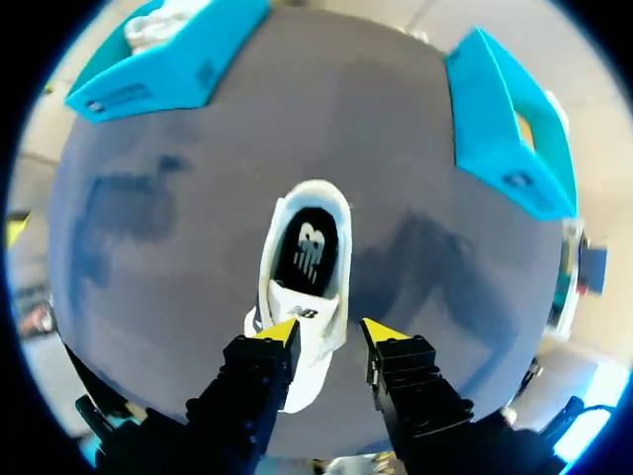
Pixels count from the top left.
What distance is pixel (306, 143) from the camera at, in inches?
Roughly 9.8 inches
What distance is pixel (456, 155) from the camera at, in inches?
Roughly 11.1 inches
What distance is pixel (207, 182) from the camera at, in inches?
Roughly 9.1 inches
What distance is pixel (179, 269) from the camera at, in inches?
Roughly 9.0 inches
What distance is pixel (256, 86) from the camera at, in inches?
Roughly 9.1 inches
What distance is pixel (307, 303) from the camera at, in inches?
Roughly 5.9 inches
